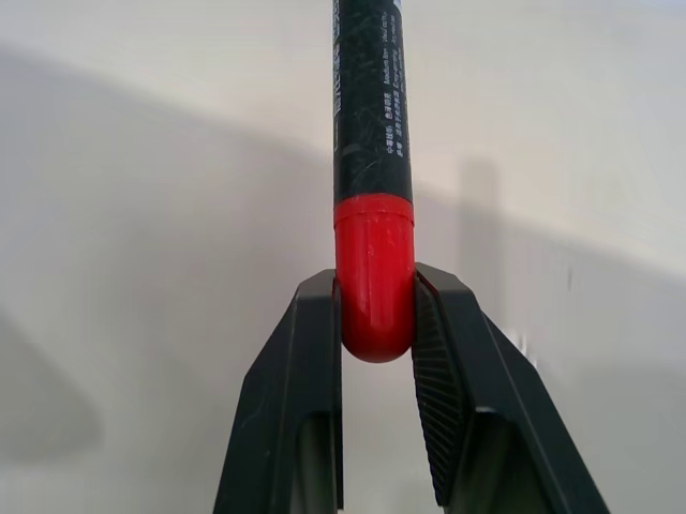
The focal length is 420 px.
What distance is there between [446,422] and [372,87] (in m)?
0.07

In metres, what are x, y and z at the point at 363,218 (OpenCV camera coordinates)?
(0.005, -0.008, 0.089)

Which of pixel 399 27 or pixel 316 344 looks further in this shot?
pixel 399 27

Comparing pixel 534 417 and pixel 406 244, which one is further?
pixel 406 244

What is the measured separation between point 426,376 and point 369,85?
0.07 meters

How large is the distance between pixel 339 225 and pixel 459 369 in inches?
1.66

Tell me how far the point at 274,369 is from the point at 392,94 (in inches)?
2.70

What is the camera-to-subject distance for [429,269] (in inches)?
3.61

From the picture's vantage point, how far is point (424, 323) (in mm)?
78

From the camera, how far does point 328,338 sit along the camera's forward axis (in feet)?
0.23

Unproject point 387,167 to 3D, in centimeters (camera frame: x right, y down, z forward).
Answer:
(1.1, -1.9, 9.3)

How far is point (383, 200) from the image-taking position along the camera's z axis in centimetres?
9.0

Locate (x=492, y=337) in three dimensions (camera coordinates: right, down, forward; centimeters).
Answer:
(2.5, 1.4, 6.9)

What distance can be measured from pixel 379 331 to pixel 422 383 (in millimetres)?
13

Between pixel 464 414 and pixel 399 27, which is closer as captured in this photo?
pixel 464 414

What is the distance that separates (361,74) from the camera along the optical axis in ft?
0.33

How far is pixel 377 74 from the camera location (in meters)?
0.10

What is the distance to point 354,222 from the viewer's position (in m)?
0.09

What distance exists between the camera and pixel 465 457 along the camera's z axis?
6.2 cm

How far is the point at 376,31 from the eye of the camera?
103 mm
